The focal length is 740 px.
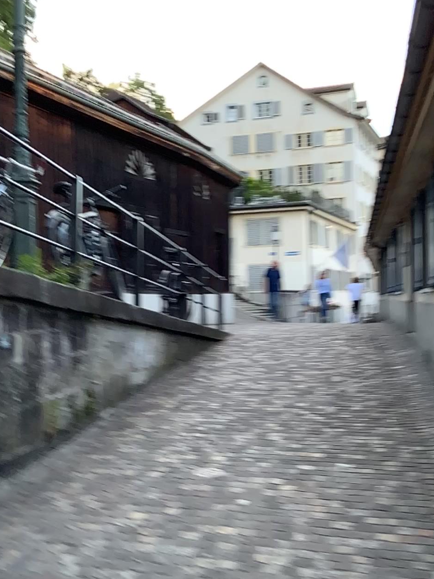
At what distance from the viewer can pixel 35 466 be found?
15.8 feet

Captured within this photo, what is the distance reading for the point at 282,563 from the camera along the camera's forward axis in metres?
3.32

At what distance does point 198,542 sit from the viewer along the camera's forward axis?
3.56m

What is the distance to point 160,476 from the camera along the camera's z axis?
460cm

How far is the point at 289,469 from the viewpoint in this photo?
15.5 ft
